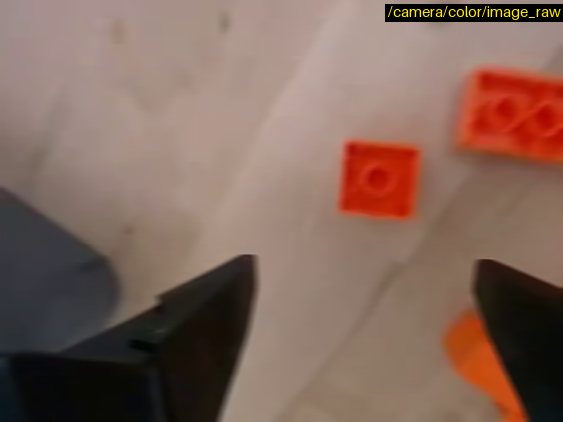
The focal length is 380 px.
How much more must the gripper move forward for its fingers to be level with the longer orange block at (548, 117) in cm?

5.8 cm

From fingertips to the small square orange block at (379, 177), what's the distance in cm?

6.1 cm

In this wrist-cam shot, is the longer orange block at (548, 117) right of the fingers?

yep

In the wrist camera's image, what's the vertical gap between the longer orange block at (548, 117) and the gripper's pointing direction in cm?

4.0 cm up

